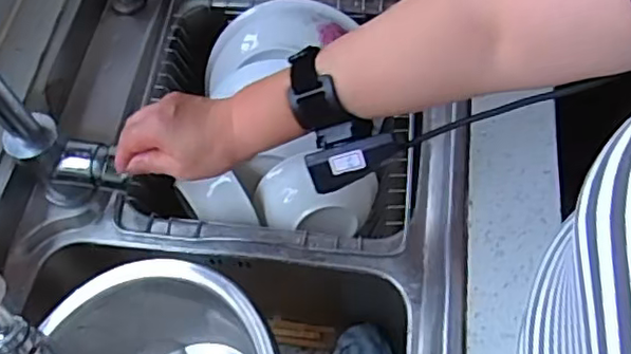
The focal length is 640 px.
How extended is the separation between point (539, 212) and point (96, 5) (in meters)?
0.522

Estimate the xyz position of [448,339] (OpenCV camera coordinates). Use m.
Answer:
(0.103, 0.125, 0.509)

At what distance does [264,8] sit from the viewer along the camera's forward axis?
72.4 cm

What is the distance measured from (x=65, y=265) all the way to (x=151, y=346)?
0.131 m

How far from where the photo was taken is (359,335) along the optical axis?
0.705 metres

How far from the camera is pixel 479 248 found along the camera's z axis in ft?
1.750

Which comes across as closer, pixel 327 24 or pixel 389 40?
pixel 389 40

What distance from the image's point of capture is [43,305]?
63.2cm

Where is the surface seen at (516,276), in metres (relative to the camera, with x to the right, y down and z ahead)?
(0.160, 0.078, 0.521)

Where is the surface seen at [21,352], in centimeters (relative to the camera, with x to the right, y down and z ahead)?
(-17.4, 10.3, 39.0)

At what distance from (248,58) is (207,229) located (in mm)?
193

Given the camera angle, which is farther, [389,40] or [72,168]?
[72,168]

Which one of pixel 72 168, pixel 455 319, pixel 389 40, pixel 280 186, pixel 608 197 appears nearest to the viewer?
pixel 608 197

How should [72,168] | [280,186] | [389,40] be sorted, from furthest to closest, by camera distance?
1. [280,186]
2. [72,168]
3. [389,40]

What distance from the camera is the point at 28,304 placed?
626 mm

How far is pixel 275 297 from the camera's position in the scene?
0.736 metres

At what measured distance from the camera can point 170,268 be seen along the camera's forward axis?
51.0cm

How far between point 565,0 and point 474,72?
0.089m

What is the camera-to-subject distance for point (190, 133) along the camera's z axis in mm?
478

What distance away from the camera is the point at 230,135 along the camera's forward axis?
1.552 ft

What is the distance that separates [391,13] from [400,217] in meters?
0.244

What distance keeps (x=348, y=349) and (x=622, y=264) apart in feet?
1.593

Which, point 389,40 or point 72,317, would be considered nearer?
point 389,40
